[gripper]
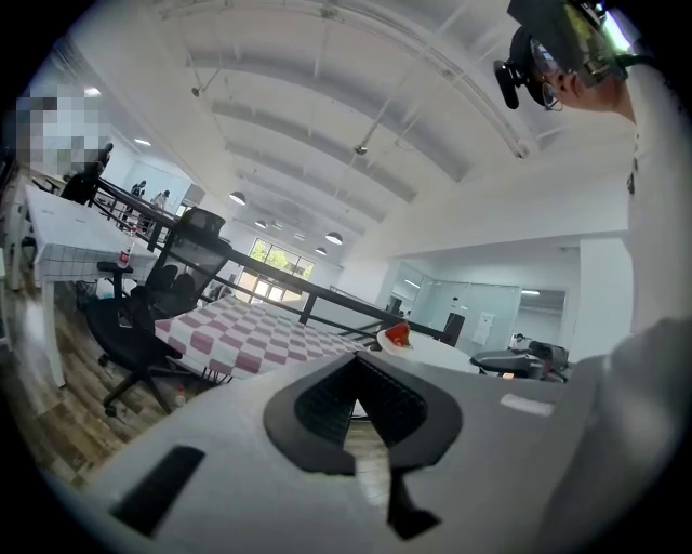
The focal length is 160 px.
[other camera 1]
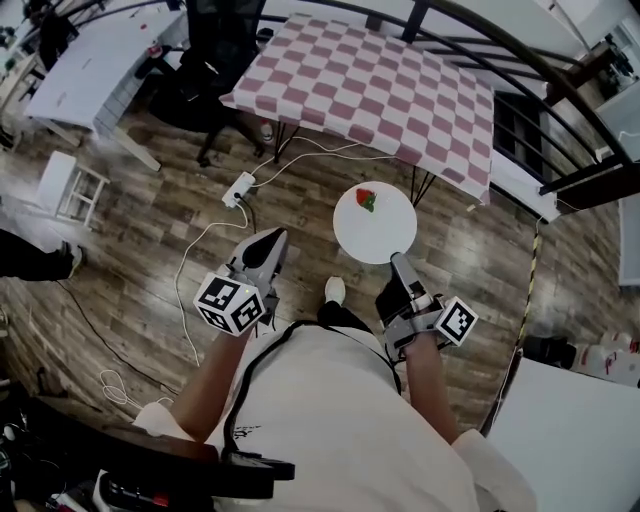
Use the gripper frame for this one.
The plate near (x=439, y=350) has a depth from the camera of 0.25 m.
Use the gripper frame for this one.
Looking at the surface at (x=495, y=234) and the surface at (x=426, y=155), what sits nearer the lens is the surface at (x=495, y=234).
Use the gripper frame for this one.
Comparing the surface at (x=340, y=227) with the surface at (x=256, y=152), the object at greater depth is the surface at (x=340, y=227).
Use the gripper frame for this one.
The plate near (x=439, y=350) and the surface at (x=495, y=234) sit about 2.36 m from each other.
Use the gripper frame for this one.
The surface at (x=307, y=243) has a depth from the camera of 6.99 m.
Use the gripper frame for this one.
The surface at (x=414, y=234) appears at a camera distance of 3.43 m.
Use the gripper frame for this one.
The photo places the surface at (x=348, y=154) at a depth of 3.40 m.
